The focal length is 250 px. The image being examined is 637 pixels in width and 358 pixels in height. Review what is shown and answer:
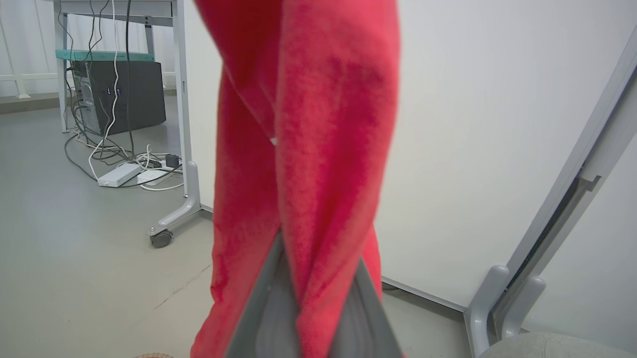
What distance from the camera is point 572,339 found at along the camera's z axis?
30.7 cm

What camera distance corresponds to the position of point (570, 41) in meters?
0.391

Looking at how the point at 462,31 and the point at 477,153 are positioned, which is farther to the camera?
the point at 477,153

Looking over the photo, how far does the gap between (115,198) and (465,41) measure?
1.301 m

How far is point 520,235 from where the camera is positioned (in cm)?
53.3

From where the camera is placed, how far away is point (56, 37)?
128.3cm

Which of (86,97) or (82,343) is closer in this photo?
(82,343)

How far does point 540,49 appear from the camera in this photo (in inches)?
16.22

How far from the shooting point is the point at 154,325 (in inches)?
22.43

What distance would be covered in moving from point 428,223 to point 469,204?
10.3 cm

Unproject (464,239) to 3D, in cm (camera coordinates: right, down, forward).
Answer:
(35.9, 15.4, 58.5)

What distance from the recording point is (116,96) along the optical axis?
1535 mm

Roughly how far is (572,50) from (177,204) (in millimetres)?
1259

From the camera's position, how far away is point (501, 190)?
1.695 ft

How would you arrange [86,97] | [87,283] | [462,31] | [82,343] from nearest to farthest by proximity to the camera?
[462,31]
[82,343]
[87,283]
[86,97]

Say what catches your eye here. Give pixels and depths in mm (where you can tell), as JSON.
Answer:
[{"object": "fabric", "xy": [308, 125]}, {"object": "computer tower", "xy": [122, 97], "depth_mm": 1576}]

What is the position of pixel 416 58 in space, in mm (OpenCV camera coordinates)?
(205, -243, 493)

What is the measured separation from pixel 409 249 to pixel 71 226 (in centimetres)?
112.8
